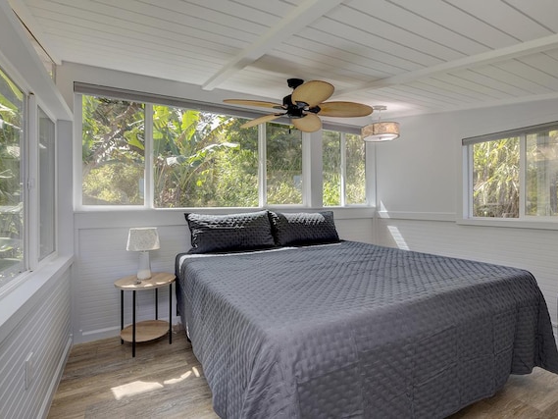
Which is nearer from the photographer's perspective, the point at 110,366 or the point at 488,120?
the point at 110,366

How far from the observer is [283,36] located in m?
1.94

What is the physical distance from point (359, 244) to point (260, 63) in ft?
6.41

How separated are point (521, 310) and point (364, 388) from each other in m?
1.24

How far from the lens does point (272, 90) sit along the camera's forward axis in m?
3.22

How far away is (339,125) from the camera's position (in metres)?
4.18

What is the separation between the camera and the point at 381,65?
2471 millimetres

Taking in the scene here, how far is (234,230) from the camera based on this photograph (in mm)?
2824

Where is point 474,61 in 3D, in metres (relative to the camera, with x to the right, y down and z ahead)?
(1.41, -1.07, 2.27)

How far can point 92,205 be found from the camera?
272 centimetres

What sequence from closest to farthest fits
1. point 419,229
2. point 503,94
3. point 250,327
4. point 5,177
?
point 250,327
point 5,177
point 503,94
point 419,229

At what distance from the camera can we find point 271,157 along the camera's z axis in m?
3.71

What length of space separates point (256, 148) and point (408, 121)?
211 centimetres

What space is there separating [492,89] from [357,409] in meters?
3.06

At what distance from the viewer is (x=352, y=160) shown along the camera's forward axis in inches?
178

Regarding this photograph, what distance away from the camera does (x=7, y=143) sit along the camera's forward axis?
59.1 inches

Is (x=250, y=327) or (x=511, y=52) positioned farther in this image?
(x=511, y=52)

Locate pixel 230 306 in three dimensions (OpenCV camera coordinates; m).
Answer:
(-0.23, 0.45, 1.43)

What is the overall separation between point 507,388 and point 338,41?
247cm

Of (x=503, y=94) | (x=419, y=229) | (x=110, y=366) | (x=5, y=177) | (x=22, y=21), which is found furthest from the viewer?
(x=419, y=229)

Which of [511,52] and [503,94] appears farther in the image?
[503,94]

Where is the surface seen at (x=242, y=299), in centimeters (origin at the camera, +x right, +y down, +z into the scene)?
(-18, 43, 147)

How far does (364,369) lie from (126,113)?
112 inches
